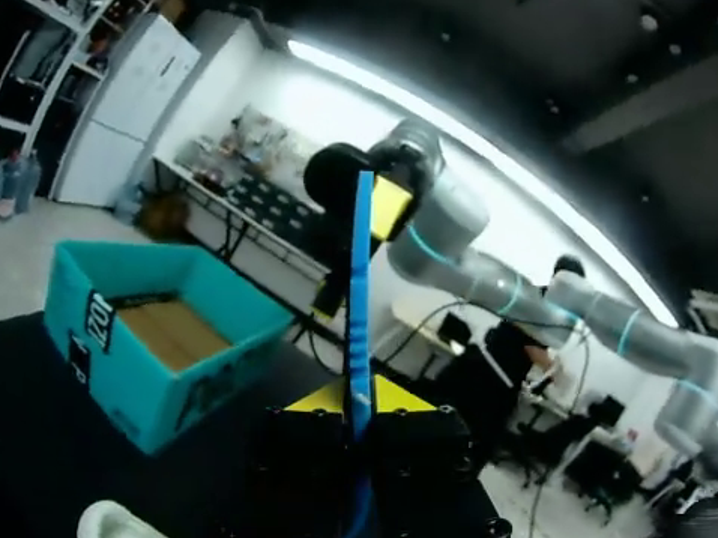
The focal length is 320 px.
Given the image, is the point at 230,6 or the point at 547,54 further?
the point at 230,6

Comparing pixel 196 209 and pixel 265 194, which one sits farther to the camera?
pixel 196 209

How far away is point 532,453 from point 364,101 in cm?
408.2

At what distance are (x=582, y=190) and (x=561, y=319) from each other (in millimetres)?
2990

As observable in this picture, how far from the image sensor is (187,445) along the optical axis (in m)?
0.35

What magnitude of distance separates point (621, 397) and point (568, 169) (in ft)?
10.53

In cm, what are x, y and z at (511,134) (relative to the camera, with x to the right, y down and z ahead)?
(150.9, -132.5, 268.3)

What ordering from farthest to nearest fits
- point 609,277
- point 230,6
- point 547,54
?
point 609,277
point 230,6
point 547,54

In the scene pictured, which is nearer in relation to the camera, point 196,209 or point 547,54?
point 547,54

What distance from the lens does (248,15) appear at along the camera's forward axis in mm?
2465

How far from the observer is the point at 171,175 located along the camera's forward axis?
3031mm

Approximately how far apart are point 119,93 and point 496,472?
4684mm

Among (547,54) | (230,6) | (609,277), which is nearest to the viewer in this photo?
(547,54)

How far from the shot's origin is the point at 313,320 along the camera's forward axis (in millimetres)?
3193

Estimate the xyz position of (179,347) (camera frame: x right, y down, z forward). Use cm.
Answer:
(-35.1, 15.7, 53.9)

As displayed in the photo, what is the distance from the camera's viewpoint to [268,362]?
0.67m

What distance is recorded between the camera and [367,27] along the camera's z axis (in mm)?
2713

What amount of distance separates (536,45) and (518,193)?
1.60 meters

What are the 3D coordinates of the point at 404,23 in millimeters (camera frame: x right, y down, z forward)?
(464, -2537, 2539)

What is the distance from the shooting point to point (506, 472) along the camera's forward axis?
2.33 metres

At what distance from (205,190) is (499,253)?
3.00m

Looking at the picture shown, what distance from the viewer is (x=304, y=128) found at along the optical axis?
313.4 cm

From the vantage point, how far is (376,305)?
10.153 ft
